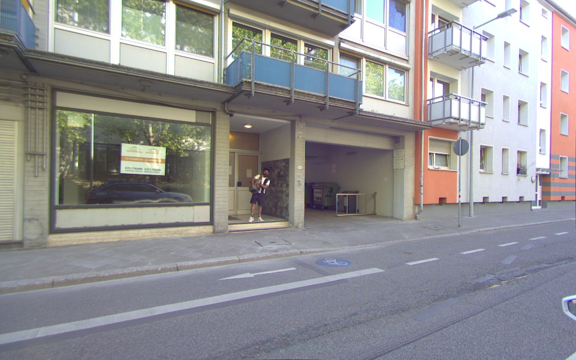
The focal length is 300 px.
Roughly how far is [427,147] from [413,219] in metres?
3.43

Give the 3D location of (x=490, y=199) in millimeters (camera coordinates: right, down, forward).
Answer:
(10669, 870, 15718)

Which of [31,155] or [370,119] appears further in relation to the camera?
[370,119]

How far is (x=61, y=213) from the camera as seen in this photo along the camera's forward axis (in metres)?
6.60

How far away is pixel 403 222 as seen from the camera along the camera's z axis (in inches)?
440

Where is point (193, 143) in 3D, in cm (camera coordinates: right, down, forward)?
(-322, -125, 983)

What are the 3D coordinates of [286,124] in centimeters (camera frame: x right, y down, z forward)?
(-14, -184, 986)

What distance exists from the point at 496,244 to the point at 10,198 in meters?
11.4

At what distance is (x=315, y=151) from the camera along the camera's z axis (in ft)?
53.3

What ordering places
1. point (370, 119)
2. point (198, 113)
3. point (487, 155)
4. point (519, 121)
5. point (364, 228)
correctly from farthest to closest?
1. point (519, 121)
2. point (487, 155)
3. point (370, 119)
4. point (364, 228)
5. point (198, 113)

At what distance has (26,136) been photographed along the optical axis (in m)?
6.17

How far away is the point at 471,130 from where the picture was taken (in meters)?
14.3

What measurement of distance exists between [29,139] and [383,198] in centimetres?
1200

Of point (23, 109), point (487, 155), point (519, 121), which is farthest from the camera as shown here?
point (519, 121)

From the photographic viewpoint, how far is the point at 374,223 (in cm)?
1064

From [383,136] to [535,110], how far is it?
1277 centimetres

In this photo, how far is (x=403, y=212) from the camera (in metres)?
12.2

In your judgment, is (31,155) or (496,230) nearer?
(31,155)

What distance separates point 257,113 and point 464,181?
10.9 m

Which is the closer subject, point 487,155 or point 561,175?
point 487,155

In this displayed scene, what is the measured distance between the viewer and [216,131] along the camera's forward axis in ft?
27.0

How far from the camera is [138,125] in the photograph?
8.61 m

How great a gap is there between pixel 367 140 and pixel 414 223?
11.6 feet
